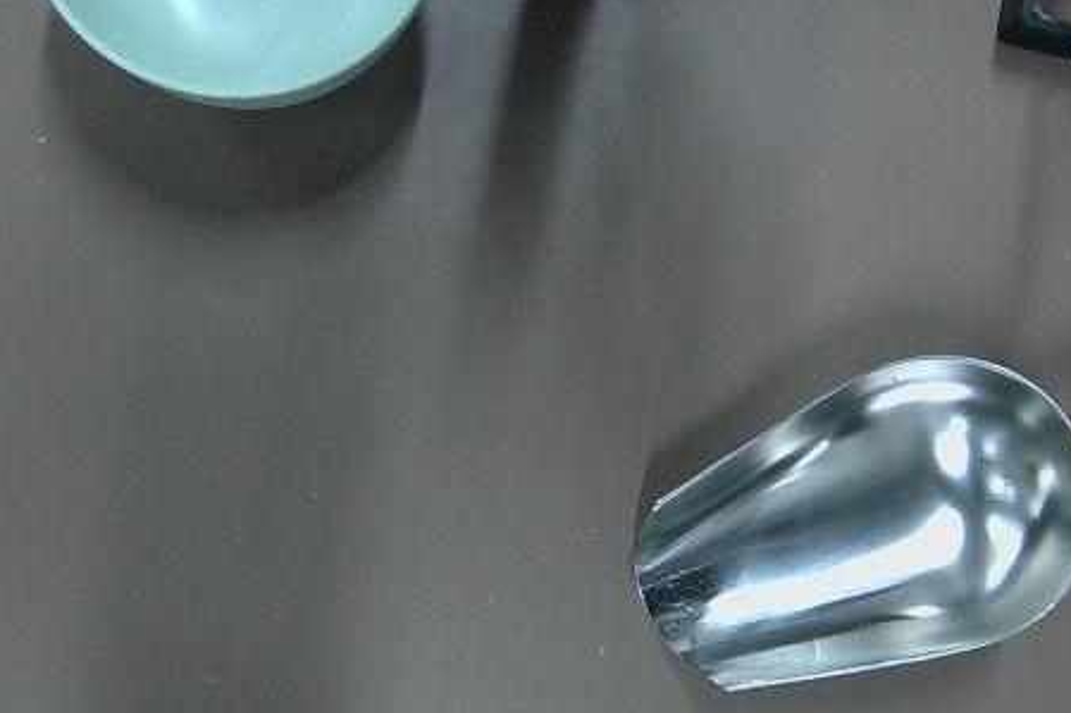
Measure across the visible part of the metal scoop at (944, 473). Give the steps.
Physical size: about 9.7 cm
Edge pixels: (920, 358), (982, 647)
Size in pixels = sqrt((982 - 920)^2 + (647 - 358)^2) = 296 px
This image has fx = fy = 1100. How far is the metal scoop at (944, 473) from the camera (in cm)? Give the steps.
Distance from the camera = focal length * physical size / size in pixels = 1100 * 9.7 / 296 = 36.0 cm
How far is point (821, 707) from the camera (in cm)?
39.3
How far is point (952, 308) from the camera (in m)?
0.402
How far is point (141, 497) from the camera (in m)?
0.386
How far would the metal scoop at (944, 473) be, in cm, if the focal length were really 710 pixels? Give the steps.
Distance from the camera = focal length * physical size / size in pixels = 710 * 9.7 / 296 = 23.3 cm
